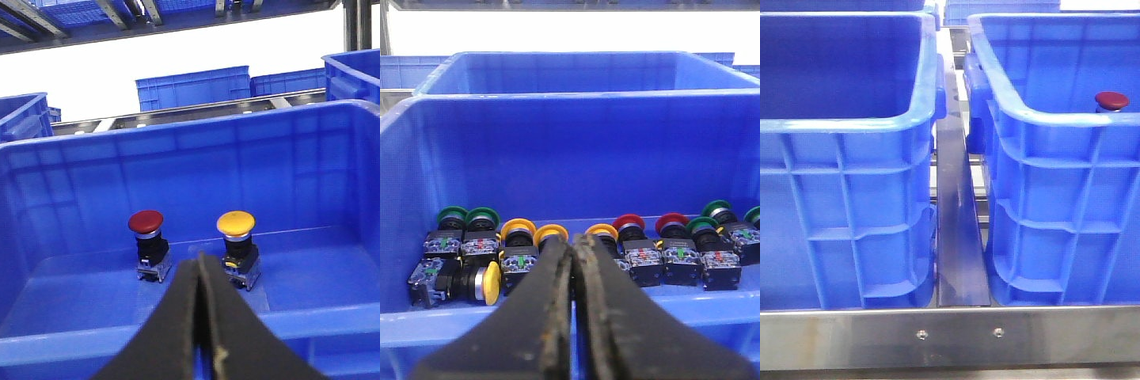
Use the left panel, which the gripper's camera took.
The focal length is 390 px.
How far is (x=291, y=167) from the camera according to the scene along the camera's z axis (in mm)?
464

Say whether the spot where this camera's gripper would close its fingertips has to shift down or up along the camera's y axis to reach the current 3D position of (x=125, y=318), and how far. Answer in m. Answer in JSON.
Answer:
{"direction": "down", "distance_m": 0.104}

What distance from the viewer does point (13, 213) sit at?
466 mm

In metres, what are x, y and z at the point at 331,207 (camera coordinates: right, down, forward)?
(0.176, 0.022, 0.488)

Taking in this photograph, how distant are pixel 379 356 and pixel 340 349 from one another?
0.77 inches

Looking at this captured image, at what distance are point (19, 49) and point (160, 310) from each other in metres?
2.292

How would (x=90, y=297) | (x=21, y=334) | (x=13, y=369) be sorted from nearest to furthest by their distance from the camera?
(x=13, y=369)
(x=21, y=334)
(x=90, y=297)

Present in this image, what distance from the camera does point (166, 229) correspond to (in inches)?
19.79

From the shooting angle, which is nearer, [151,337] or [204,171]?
[151,337]

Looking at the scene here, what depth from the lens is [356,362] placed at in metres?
0.173

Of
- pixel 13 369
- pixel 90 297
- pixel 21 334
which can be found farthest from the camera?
pixel 90 297

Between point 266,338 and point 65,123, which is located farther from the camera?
point 65,123

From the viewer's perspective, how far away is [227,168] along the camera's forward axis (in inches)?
18.27

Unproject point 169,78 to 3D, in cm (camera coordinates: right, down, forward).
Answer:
(-7.8, -43.0, 149.8)

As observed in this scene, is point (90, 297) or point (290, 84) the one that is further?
point (290, 84)

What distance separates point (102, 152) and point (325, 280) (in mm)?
286

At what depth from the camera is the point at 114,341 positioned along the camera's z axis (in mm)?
172

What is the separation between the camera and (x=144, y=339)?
0.075m

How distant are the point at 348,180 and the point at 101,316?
0.321m

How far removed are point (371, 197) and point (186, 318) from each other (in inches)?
15.35

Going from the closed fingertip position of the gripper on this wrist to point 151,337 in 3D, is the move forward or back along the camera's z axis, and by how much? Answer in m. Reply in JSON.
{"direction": "back", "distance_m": 0.042}

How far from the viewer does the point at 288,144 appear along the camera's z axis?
0.451 m

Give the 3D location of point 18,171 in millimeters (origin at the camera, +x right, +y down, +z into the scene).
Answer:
(-204, -22, 467)

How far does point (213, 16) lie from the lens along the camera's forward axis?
196.6 cm

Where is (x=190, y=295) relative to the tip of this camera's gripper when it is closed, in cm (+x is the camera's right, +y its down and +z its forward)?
(-0.3, -0.5, -2.7)

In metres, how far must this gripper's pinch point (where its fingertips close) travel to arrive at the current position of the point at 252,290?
0.325

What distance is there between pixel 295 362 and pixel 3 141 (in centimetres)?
59.7
